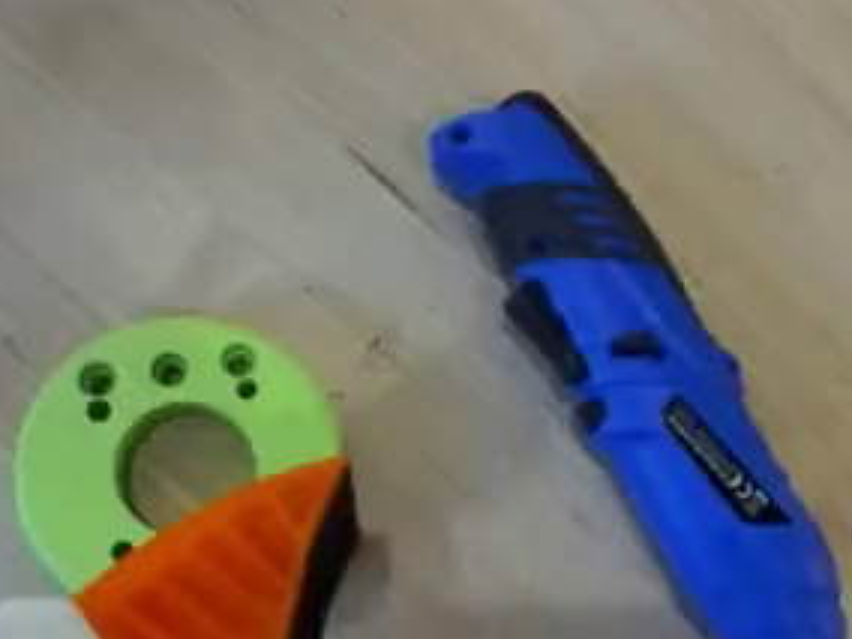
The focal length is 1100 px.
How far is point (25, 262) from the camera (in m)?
0.328
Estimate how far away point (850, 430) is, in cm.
38.7
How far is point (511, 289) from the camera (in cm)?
33.0
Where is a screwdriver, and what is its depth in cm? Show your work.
Location: (646, 427)
Edges: (583, 443), (730, 357)
Size in pixels = sqrt((730 - 583)**2 + (443 - 357)**2) = 170 px
Actual size ~ 5.1 cm
Distance from the camera = focal length * actual size / size in pixels = 1100 * 5.1 / 170 = 33.0 cm
